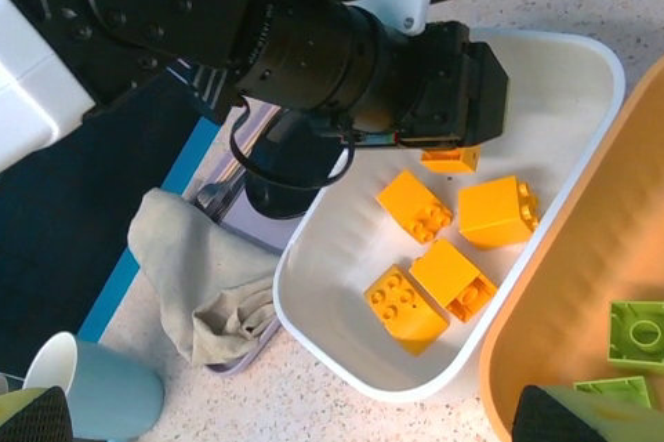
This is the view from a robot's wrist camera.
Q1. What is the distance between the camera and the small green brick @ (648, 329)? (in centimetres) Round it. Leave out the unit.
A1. 27

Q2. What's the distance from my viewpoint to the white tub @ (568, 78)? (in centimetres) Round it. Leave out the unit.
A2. 34

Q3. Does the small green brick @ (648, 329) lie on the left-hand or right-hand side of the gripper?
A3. right

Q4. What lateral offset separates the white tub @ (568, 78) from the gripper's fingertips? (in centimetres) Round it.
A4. right by 18

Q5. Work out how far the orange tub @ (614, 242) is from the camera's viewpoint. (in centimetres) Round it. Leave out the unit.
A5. 30

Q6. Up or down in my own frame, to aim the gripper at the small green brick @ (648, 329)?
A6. down

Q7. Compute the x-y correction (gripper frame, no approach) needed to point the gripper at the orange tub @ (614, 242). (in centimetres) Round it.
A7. right by 18, down by 7

